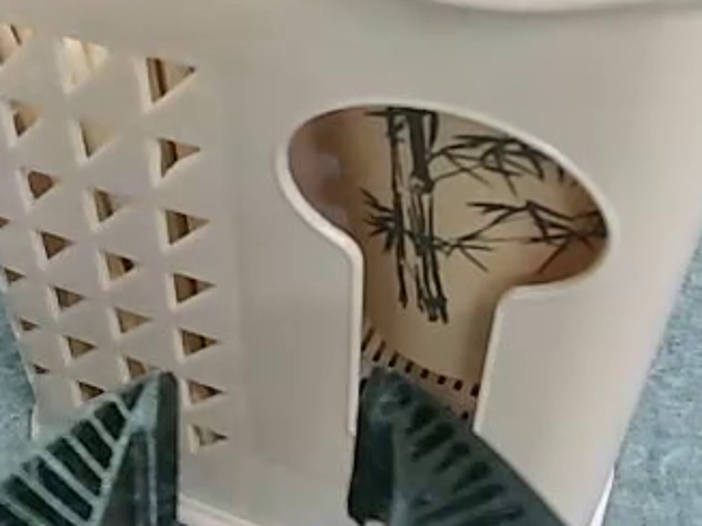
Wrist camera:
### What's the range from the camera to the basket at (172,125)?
approximately 158mm

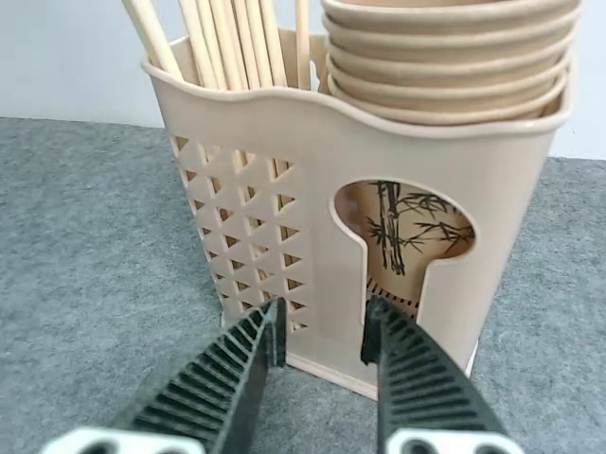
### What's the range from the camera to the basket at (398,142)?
approximately 125mm

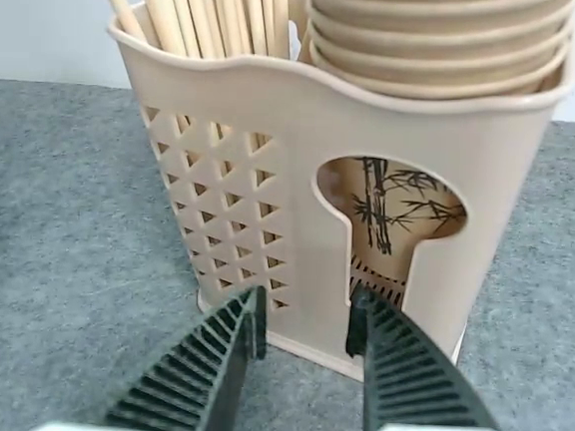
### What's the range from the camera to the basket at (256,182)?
approximately 168mm

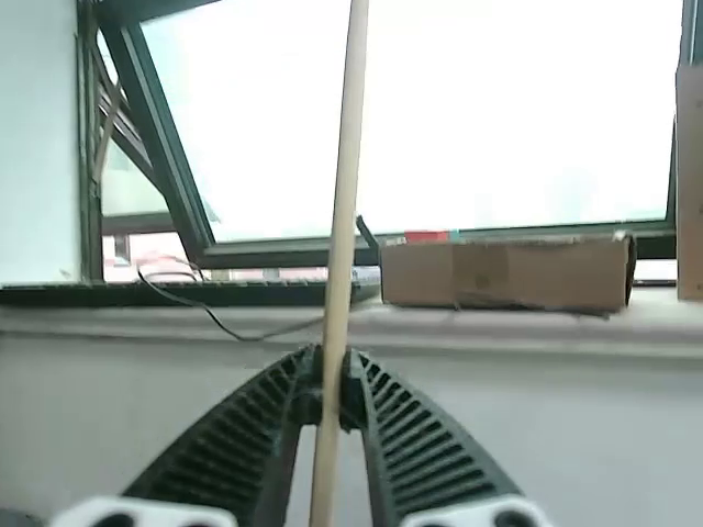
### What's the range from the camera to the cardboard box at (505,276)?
approximately 375mm

